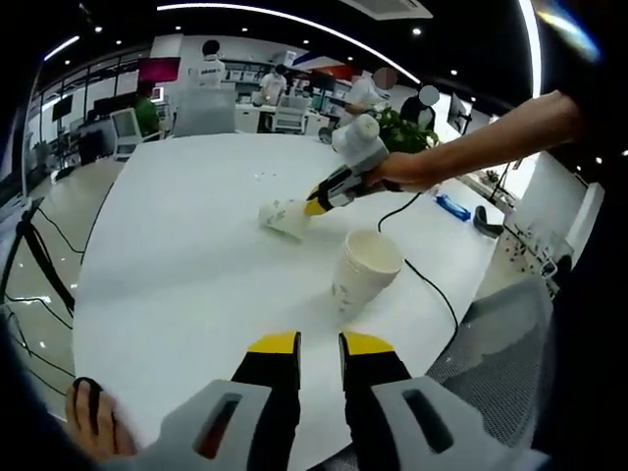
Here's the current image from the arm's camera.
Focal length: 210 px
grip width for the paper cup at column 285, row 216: 5.9 centimetres
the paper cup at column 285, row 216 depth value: 35.4 centimetres
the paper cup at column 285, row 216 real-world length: 8.8 centimetres
